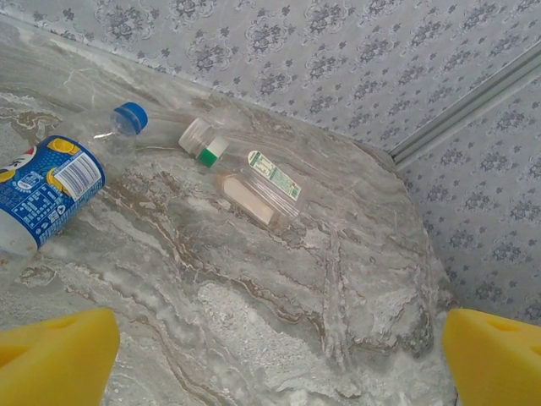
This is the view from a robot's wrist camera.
Operator: hey, could you tell me where the blue-labelled bottle is compared to the gripper's fingertips? i'd like x, y, z in metres, with the camera's axes being x right, y down, z forward.
Robot: [-0.162, -0.049, 0.140]
